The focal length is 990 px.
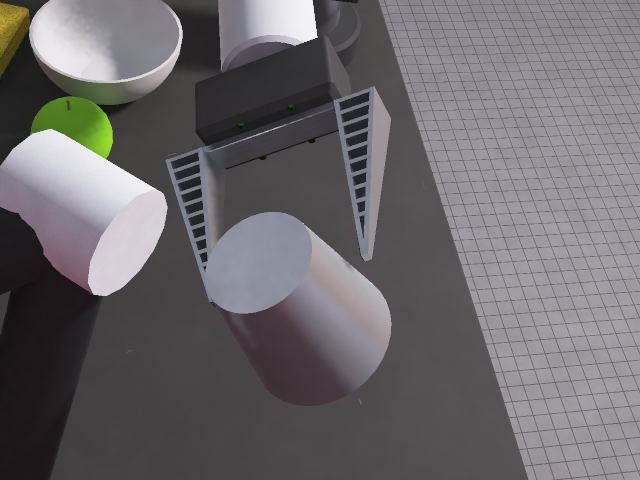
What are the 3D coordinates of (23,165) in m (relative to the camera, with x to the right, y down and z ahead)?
(-0.137, -0.034, 0.454)

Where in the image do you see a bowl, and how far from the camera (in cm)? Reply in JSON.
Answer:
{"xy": [106, 47], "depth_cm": 95.0}

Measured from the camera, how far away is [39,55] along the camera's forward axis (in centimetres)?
85.9

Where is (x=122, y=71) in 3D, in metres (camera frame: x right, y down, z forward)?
(-0.187, -0.160, 0.936)

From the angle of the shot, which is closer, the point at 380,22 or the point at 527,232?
the point at 380,22

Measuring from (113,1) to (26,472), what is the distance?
0.541 metres

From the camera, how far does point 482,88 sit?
2243 mm

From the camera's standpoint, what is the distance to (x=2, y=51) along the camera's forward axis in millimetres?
901

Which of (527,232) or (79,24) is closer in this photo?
(79,24)

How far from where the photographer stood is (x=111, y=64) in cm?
94.0

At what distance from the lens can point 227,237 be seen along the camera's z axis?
20.57 inches

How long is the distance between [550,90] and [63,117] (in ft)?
5.416

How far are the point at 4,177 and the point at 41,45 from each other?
0.482 metres

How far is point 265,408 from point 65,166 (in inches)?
12.98

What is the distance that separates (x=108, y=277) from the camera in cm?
46.6

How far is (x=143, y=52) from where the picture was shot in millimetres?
947

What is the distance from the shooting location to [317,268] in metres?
0.497

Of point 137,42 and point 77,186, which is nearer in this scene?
point 77,186
